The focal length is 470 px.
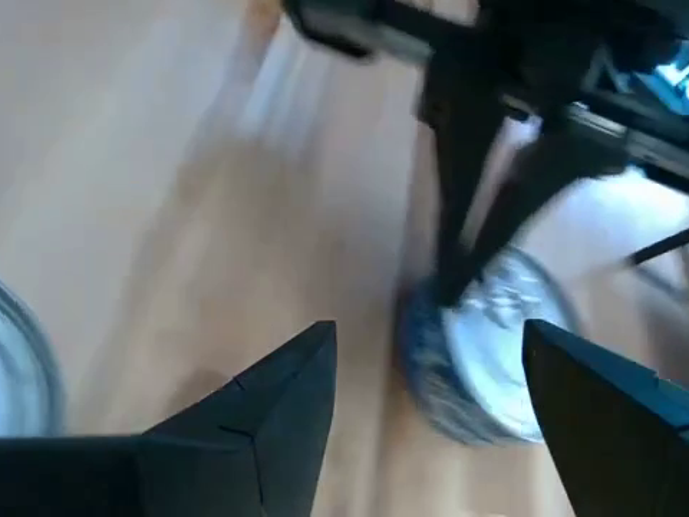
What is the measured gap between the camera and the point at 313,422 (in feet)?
0.28

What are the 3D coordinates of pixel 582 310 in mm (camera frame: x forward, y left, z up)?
(273, -146, -32)

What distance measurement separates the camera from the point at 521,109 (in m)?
0.14

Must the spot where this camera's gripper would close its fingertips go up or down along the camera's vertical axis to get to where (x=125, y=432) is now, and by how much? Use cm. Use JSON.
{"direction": "down", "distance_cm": 2.9}

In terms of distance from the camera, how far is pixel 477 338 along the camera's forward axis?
0.562ft

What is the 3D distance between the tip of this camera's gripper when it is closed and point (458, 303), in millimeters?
67

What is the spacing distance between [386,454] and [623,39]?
0.519 ft

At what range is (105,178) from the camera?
0.16 m

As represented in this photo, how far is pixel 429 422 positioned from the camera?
0.606 ft

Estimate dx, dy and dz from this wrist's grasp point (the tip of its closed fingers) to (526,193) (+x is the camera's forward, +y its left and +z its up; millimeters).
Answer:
(43, -39, 41)

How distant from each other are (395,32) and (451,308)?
0.10 metres

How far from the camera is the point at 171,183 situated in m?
0.17

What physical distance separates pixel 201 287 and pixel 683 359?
13.29 inches

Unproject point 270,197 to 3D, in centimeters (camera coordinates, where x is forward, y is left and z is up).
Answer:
(19.1, 2.9, 2.4)

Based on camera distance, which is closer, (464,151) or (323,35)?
(464,151)

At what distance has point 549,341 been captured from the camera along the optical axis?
89 millimetres

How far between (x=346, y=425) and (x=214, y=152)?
0.11m

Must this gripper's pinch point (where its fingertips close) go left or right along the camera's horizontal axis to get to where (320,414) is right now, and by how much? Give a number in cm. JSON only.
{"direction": "left", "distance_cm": 2.6}

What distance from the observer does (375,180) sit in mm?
226

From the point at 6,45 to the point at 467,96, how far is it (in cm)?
15.0

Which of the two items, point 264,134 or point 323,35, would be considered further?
point 264,134

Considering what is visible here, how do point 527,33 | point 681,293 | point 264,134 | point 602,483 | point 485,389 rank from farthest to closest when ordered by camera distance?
1. point 681,293
2. point 264,134
3. point 485,389
4. point 527,33
5. point 602,483

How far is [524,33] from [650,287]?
0.28 metres

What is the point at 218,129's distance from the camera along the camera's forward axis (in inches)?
7.54

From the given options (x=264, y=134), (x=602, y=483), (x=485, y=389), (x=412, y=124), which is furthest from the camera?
(x=412, y=124)

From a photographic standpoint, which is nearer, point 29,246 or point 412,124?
point 29,246

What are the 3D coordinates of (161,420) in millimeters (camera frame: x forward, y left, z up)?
(140, 52, -47)
